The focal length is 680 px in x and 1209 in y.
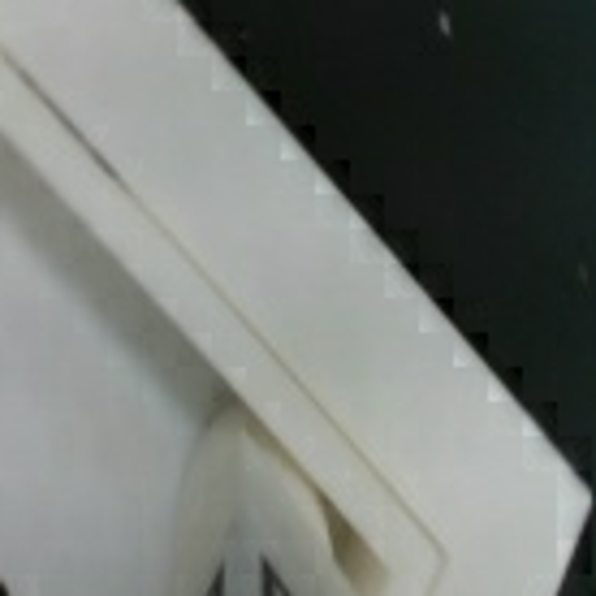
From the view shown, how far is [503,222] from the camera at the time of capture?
15.4 cm

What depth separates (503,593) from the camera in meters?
0.131

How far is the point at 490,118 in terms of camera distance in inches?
5.94

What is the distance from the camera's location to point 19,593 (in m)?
0.147

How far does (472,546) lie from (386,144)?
0.050m

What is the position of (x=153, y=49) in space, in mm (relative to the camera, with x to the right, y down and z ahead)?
(-25, -24, 114)

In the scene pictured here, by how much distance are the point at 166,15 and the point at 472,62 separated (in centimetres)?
6.9

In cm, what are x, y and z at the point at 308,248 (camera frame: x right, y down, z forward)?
(0.2, -0.5, 12.0)

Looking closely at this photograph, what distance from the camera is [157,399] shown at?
146mm

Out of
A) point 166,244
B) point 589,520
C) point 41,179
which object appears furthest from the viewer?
point 589,520

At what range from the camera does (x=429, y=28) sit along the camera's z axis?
147mm

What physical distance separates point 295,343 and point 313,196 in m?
0.015

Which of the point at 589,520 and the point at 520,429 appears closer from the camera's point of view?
the point at 520,429

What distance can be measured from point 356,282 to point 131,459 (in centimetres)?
5.7

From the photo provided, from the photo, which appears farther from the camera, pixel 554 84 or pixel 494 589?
pixel 554 84

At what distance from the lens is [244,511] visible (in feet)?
0.300

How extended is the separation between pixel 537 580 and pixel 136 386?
0.083 metres

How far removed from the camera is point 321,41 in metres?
0.145

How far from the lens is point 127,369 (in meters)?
0.145

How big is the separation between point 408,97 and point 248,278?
0.160 feet

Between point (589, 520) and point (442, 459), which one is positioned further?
point (589, 520)

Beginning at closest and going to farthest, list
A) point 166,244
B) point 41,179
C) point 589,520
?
point 166,244 < point 41,179 < point 589,520

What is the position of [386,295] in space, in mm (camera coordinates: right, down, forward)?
(16, 0, 122)
